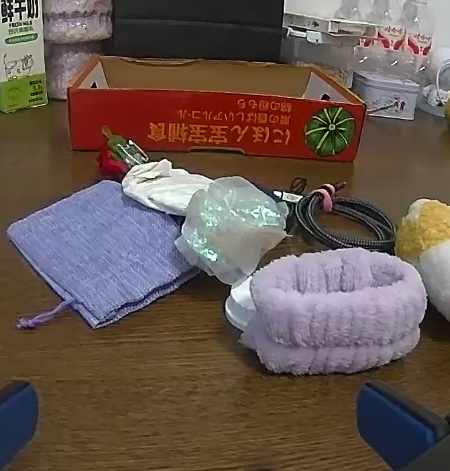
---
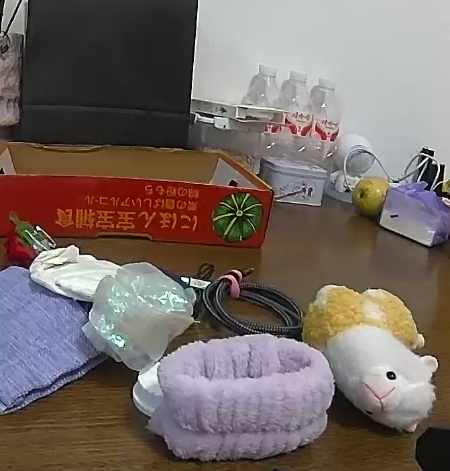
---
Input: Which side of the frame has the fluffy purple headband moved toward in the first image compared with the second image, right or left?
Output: Right
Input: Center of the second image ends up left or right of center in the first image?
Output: Right
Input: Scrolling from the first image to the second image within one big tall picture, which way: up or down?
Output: Up
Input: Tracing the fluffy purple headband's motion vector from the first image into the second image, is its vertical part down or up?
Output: Down
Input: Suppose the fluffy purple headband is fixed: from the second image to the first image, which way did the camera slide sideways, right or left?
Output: Left
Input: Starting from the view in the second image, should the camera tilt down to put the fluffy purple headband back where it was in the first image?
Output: Yes
